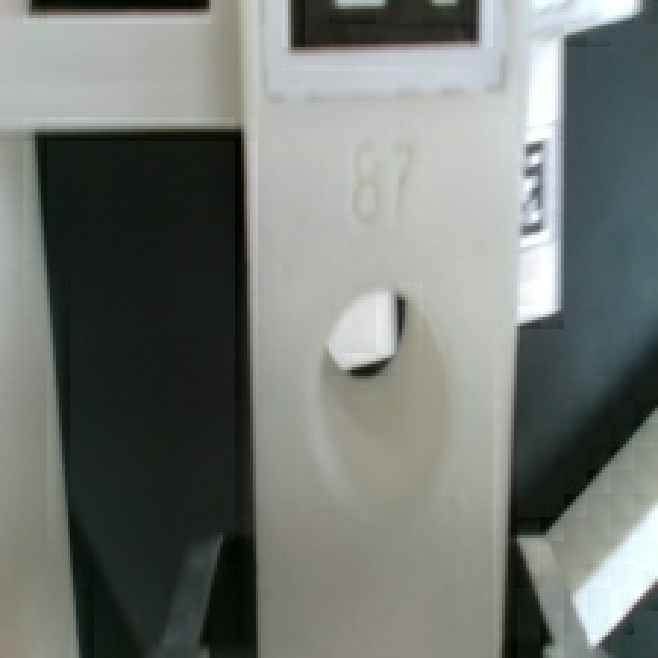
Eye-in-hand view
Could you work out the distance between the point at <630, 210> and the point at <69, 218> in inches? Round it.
10 inches
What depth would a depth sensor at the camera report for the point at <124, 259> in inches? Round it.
7 inches
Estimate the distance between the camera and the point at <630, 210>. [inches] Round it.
9 inches
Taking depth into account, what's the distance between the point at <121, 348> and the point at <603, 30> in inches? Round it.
9 inches
